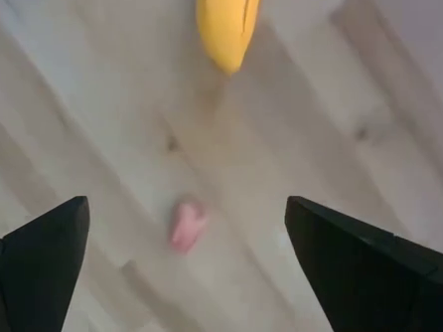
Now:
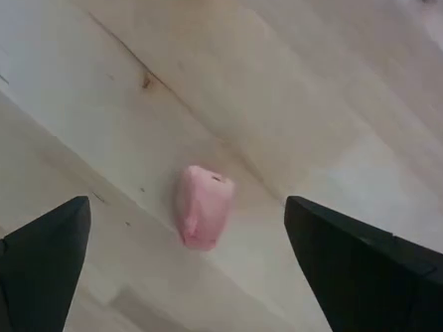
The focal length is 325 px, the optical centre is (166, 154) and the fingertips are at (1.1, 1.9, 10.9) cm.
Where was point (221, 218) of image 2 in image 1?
[195, 236]
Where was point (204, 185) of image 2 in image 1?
[189, 215]
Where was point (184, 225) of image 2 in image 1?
[172, 235]
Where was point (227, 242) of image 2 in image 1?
[197, 251]
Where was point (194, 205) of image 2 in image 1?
[180, 225]
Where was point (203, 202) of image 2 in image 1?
[186, 224]
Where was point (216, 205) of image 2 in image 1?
[194, 228]
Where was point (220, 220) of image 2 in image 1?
[194, 237]
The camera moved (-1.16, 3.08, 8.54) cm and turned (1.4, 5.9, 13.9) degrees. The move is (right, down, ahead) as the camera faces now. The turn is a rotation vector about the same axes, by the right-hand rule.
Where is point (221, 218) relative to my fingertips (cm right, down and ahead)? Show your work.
In image 1: (195, 236)
Lens distortion: small
Corrected for the turn = (195, 236) rotated by (-1.4, -5.9, -13.9) degrees = (182, 238)
Parallax in x = 182 - 221 = -39 px
Pixels from centre = 182 - 166 = 16 px
Depth = (focal length * move right - pixels from centre * move ahead) / parallax = (325 * (-1.16) - 16 * 8.54) / (-39) = (-377 - 136.64) / (-39) = -513.64 / (-39) = 13.2 cm
Right of the camera = (x - centre x) * depth / focal length = (221 - 166) * 13.2 / 325 = 2.2 cm
Down from the camera = (y - centre y) * depth / focal length = (218 - 154) * 13.2 / 325 = 2.6 cm
From the fingertips = (right, down, depth) - fingertips = (2.2, 2.6, 13.2) - (1.1, 1.9, 10.9) = (1.1, 0.7, 2.3) cm
Between the fingers? no
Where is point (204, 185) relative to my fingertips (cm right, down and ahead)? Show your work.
In image 1: (189, 215)
Lens distortion: small
Corrected for the turn = (189, 215) rotated by (-1.4, -5.9, -13.9) degrees = (171, 220)
Parallax in y = 220 - 185 = 35 px
Pixels from centre = 220 - 154 = 66 px
Depth = (focal length * move down - pixels from centre * move ahead) / parallax = (325 * 3.08 - 66 * 8.54) / 35 = (1001 - 563.64) / 35 = 437.36 / 35 = 12.5 cm
Right of the camera = (x - centre x) * depth / focal length = (204 - 166) * 12.5 / 325 = 1.5 cm
Down from the camera = (y - centre y) * depth / focal length = (185 - 154) * 12.5 / 325 = 1.2 cm
From the fingertips = (right, down, depth) - fingertips = (1.5, 1.2, 12.5) - (1.1, 1.9, 10.9) = (0.4, -0.7, 1.6) cm
Between the fingers? no
